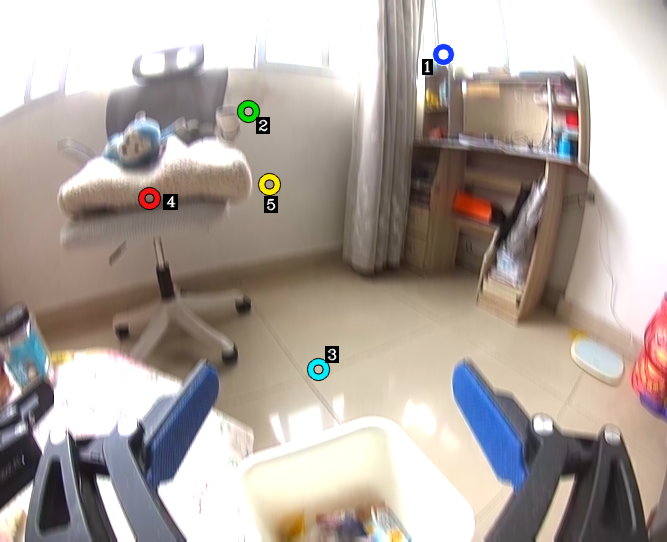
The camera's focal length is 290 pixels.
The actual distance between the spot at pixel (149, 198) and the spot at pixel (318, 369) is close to 0.655 meters.
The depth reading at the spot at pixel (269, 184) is 1.324 meters.
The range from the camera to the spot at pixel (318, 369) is 0.827 meters.
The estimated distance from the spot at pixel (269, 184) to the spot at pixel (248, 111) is 0.375 meters.
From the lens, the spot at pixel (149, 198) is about 0.543 meters away.
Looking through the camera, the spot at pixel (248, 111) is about 1.148 meters away.
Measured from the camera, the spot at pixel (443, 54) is 1.472 meters away.
